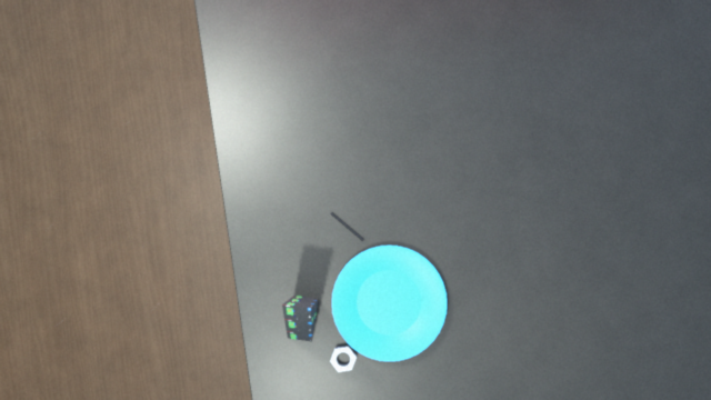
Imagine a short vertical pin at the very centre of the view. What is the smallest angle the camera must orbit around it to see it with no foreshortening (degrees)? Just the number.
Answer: 86
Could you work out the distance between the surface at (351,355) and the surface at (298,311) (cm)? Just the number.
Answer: 19.1
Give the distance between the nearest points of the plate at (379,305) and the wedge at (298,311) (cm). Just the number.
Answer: 2.5
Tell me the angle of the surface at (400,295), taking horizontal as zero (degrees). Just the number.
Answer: 0
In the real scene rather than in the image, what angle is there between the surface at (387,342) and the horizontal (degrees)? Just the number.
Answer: 20
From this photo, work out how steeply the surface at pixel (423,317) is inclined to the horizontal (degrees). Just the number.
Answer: 20
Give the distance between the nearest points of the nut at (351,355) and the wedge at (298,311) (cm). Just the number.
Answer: 4.1
